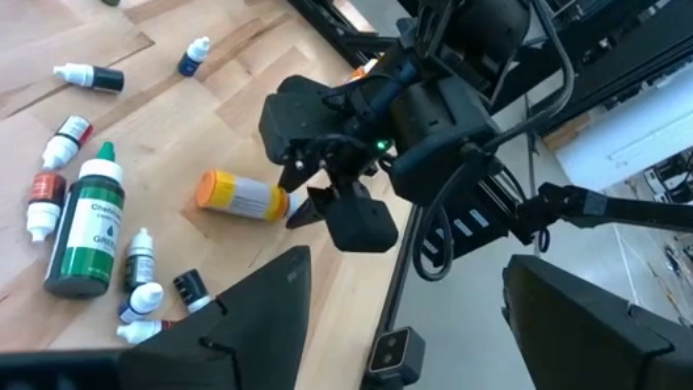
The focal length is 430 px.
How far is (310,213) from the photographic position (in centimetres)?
38.4

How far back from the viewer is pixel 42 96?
34.2 centimetres

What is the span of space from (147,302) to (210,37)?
332mm

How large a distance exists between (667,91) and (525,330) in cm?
415.6

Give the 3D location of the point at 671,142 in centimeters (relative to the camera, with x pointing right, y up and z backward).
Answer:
(263.8, 42.7, -325.7)

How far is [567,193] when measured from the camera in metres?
0.709

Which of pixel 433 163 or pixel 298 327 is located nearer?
pixel 298 327

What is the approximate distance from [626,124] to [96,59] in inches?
158.23

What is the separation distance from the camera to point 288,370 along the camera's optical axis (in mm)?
85

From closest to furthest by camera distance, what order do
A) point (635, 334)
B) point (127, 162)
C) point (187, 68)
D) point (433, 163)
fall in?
point (635, 334) < point (433, 163) < point (127, 162) < point (187, 68)

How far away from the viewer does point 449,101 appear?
0.887ft

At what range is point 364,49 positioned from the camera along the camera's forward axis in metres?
0.668

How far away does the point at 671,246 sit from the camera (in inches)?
175.32

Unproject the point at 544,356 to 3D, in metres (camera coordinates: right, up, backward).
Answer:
(0.040, -0.033, -0.084)

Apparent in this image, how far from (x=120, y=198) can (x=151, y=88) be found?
146 mm

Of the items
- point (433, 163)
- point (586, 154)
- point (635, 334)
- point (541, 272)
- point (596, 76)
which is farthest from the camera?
point (586, 154)

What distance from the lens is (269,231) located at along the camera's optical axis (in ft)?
1.388

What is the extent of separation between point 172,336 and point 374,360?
15.08 inches

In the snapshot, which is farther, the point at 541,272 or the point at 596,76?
the point at 596,76

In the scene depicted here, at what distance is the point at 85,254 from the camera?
27.7 centimetres

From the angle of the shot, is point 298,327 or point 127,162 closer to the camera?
point 298,327

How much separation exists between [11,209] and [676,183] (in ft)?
16.890

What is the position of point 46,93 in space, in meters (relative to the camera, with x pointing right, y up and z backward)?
(-0.234, 0.079, -0.345)
